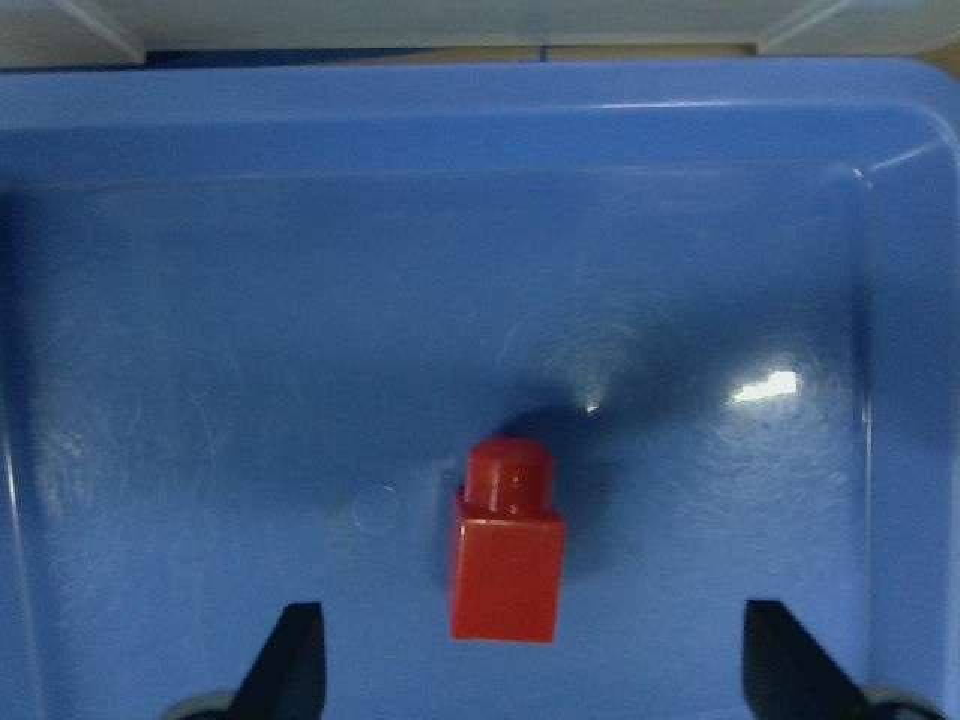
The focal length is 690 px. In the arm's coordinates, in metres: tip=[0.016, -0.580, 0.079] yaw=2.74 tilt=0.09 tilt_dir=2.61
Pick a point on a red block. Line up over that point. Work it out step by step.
Red block: at (507, 528)
Where the gripper would land: (511, 537)
Gap right in the picture ≈ -0.001 m
Gap up in the picture ≈ 0.003 m
Picture right, in the arm's axes = (cos(yaw), sin(yaw)) = (cos(2.74), sin(2.74)) = (-0.920, 0.391)
Picture up, in the arm's axes = (-sin(yaw), cos(yaw)) = (-0.391, -0.920)
Move = gap right × picture right + gap up × picture up = -0.001 × (-0.920, 0.391) + 0.003 × (-0.391, -0.920) = (0.000, -0.003) m
Target = tip + move = (0.016, -0.580) + (0.000, -0.003) = (0.016, -0.583) m
Length of the move = √(0.000² + (-0.003)²) = 0.003 m
Lined up before moving (within 0.02 m)? 0.003 < 0.02, so yes
